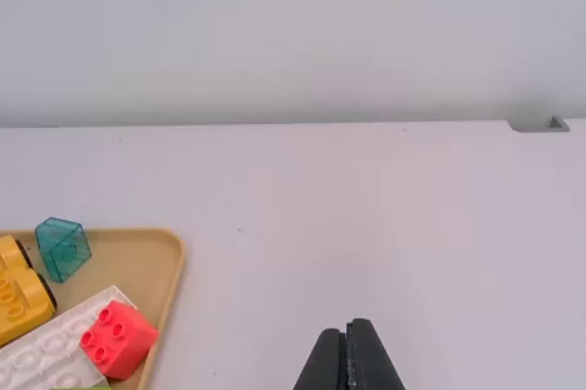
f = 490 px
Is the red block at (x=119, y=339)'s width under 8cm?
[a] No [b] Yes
[b] Yes
